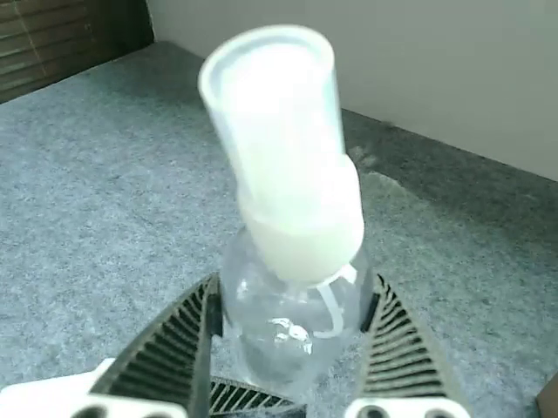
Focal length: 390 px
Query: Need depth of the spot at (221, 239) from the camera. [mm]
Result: 367mm
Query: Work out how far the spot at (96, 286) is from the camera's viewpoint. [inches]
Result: 13.1in
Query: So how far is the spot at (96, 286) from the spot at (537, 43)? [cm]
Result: 44.2cm
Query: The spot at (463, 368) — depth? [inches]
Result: 10.9in
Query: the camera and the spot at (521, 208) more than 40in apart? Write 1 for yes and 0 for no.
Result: 0
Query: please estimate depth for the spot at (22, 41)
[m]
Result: 0.568m
